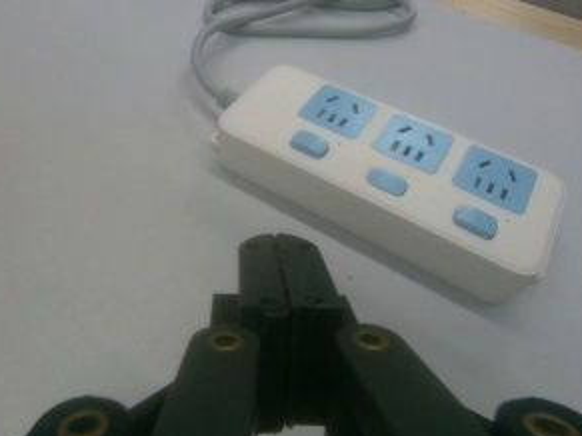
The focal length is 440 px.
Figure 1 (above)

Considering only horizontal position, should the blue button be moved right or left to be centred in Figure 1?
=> left
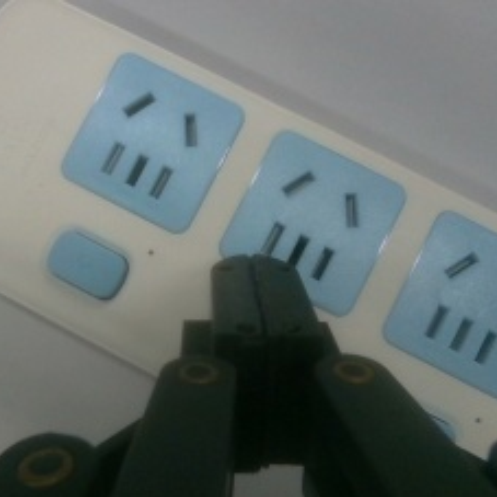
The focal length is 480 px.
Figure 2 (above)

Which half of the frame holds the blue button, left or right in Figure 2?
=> left
